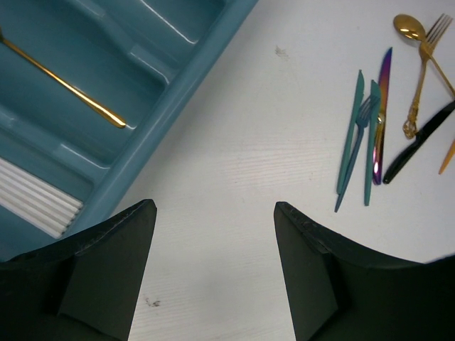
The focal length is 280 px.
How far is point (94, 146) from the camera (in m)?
0.295
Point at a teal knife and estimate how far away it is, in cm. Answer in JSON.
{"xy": [360, 83], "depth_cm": 40.6}
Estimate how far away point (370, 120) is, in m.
0.407
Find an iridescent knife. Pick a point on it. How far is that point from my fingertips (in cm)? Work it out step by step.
Where the fingertips would meet: pixel (214, 206), depth ≈ 14.9 cm
Iridescent knife: pixel (378, 152), depth ≈ 40.4 cm
Forward = object depth − fingertip depth = 40.4 − 14.9 = 25.5 cm
Right of the fingertips ≈ 23.1 cm
Down from the fingertips ≈ -5.0 cm
Straight-line distance = √(forward² + right² + down²) = √(25.5² + 23.1² + (-5.0)²) = 34.8 cm
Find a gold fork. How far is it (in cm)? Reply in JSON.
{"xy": [427, 46], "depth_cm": 44.0}
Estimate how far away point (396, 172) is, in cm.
41.1
